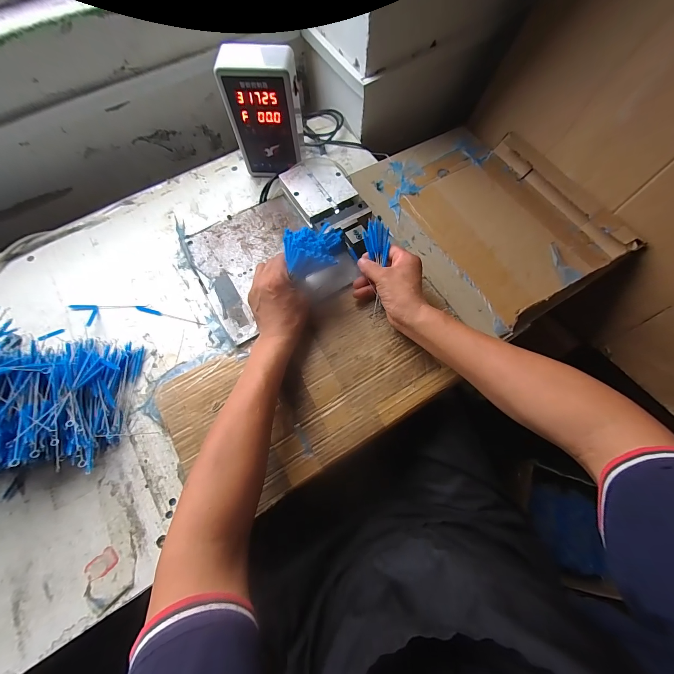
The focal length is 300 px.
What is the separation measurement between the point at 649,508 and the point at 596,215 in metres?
0.48

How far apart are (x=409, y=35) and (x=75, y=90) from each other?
0.57 metres

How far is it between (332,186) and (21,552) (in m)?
0.66

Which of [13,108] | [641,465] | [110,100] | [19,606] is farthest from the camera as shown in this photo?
[110,100]

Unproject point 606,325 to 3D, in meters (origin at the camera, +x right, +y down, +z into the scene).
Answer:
(0.517, -0.022, 0.567)

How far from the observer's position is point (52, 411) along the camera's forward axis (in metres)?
0.37

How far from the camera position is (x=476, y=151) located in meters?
0.60

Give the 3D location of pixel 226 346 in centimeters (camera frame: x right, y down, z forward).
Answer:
(-17.0, 1.5, 45.4)

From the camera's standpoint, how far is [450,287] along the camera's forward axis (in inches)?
19.03

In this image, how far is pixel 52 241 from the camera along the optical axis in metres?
0.54

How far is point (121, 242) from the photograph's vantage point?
20.99 inches

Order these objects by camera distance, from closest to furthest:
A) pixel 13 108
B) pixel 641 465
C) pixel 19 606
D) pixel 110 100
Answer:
1. pixel 641 465
2. pixel 19 606
3. pixel 13 108
4. pixel 110 100

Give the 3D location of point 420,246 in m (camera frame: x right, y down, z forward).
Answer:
(0.144, -0.156, 0.512)

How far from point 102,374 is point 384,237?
450 millimetres

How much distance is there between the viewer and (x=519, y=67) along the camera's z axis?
21.92 inches

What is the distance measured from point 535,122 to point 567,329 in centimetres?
40.6

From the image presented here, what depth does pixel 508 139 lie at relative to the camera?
580mm

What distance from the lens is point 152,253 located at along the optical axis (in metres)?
0.52

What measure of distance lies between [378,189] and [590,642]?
609 mm

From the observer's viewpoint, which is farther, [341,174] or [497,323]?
[341,174]

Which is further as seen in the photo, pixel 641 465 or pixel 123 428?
pixel 123 428

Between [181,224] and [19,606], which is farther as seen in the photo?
[181,224]

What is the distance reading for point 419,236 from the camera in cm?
51.9
